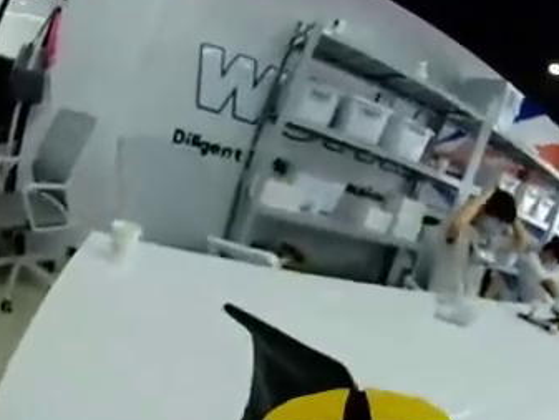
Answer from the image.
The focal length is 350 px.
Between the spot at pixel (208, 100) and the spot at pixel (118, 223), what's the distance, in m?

approximately 1.88 m

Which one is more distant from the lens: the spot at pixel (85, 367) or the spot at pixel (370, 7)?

the spot at pixel (370, 7)

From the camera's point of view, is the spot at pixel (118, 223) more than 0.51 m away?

yes

